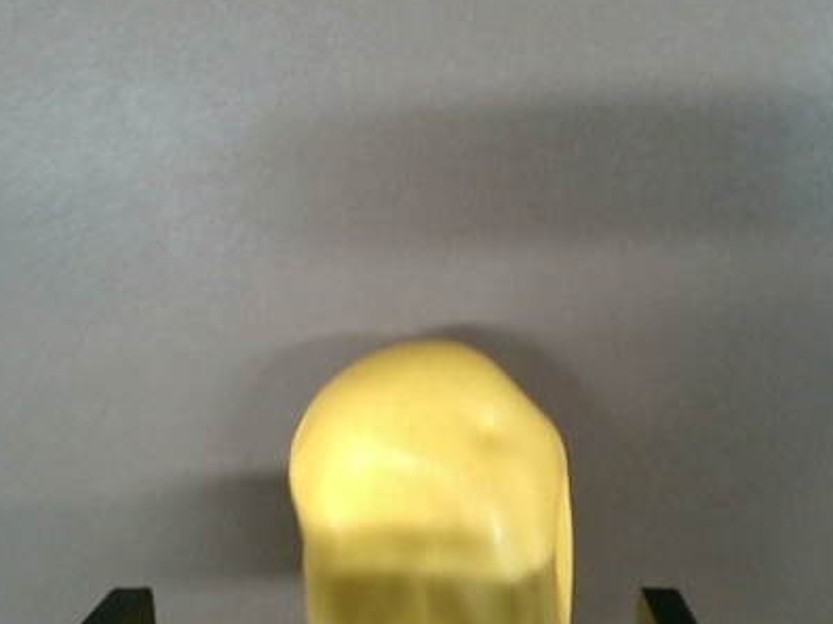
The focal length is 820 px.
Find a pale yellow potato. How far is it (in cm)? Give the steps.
Position in the image: (427, 466)
Endpoints: (306, 591), (570, 558)
Size in pixels = √((570 - 306)² + (591 - 558)²) = 266 px
True size ≈ 5.3 cm
Distance = focal length · true size / size in pixels = 820 · 5.3 / 266 = 16.3 cm
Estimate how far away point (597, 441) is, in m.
0.19
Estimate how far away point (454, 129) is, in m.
0.17
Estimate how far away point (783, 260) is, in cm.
17.8
